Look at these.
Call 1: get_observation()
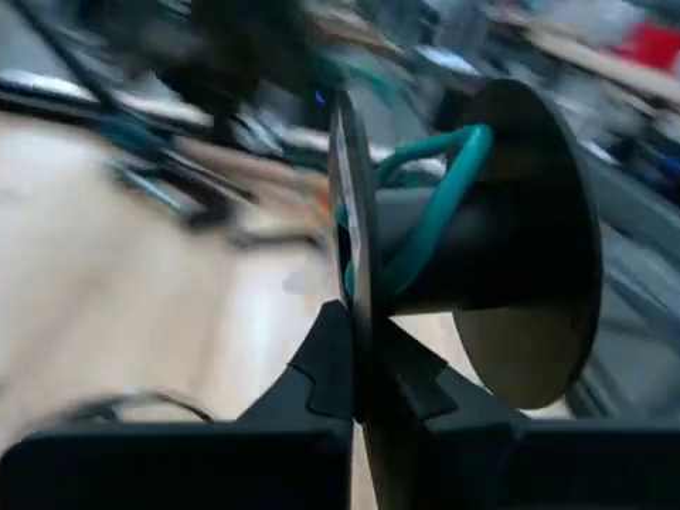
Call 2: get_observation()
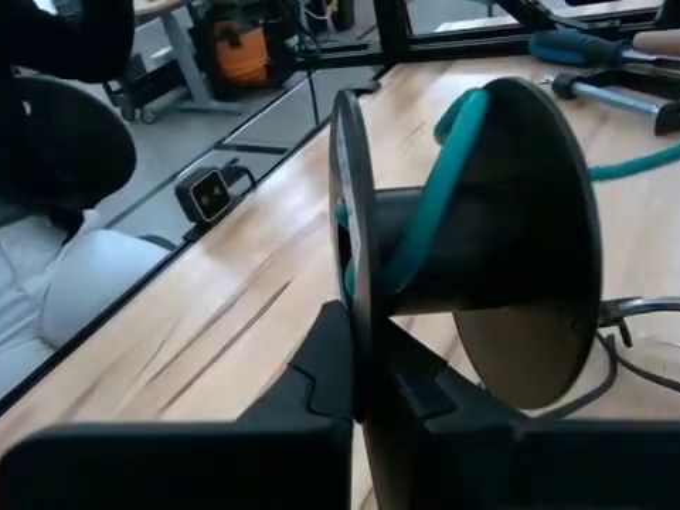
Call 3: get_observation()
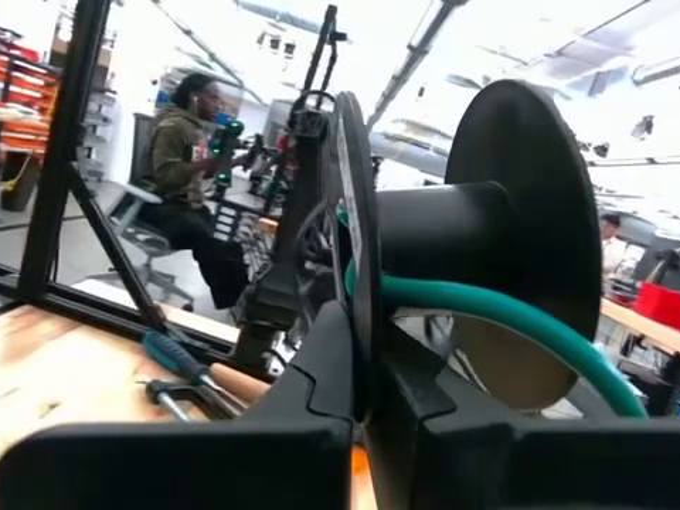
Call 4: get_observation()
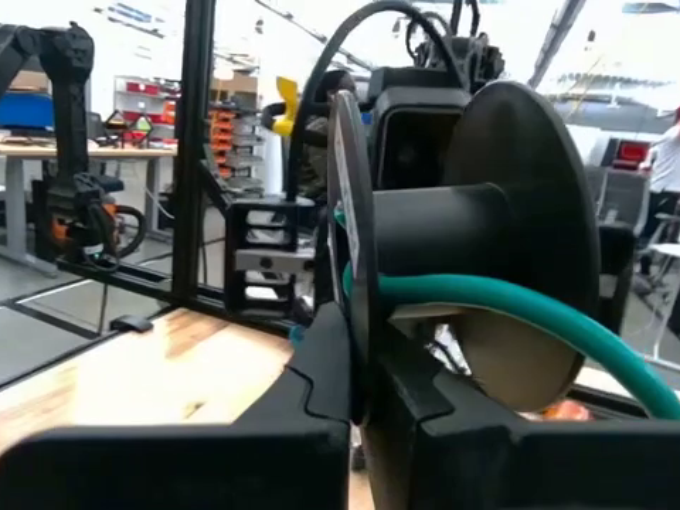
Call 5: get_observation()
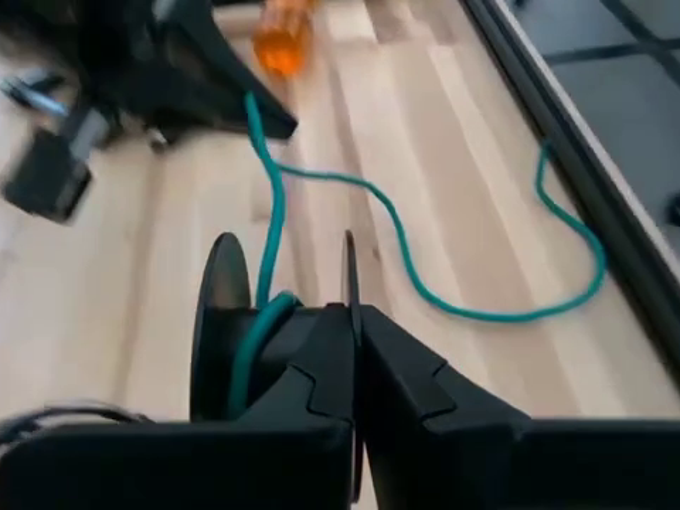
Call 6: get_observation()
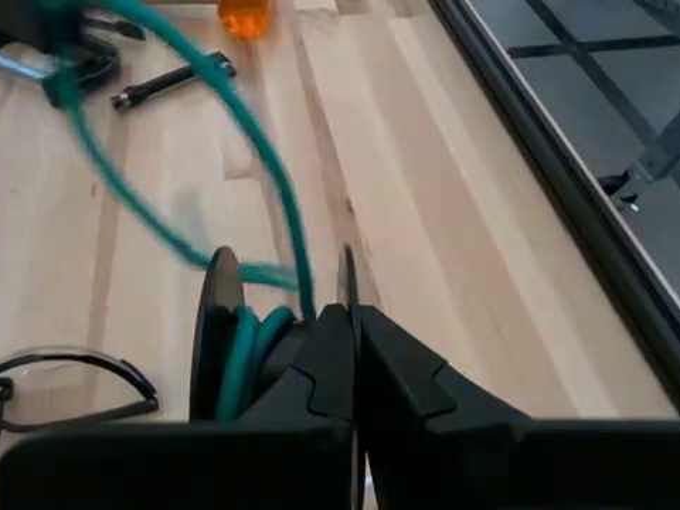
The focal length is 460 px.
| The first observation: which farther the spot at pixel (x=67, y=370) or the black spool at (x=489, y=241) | the spot at pixel (x=67, y=370) |
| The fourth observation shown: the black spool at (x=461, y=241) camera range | 10.9cm |
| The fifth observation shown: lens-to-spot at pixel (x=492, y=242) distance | 31.8cm |
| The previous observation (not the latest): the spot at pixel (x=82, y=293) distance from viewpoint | 30.4cm |
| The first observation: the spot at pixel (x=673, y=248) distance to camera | 124.3cm |
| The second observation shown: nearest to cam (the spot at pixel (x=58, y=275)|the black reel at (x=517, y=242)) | the black reel at (x=517, y=242) |
